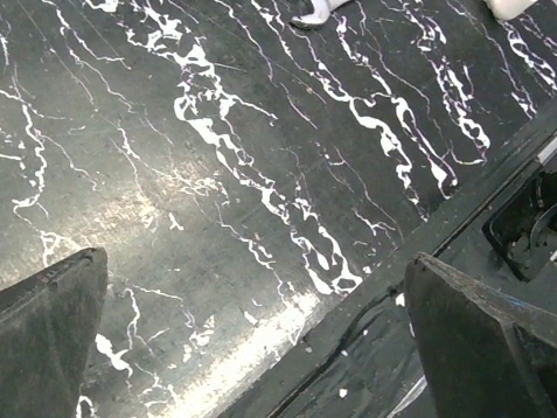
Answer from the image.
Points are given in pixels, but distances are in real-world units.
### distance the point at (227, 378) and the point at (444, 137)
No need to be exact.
32 cm

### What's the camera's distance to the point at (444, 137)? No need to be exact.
52 cm

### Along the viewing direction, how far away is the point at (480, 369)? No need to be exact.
10 cm

